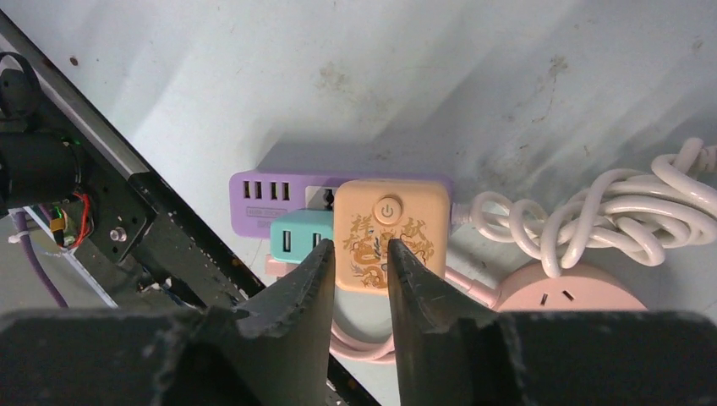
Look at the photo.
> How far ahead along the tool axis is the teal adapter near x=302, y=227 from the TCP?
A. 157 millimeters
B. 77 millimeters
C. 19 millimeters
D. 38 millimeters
D.
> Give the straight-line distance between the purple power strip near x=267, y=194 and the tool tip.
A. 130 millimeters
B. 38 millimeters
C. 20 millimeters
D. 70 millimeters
A.
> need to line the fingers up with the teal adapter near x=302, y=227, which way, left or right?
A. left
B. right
A.
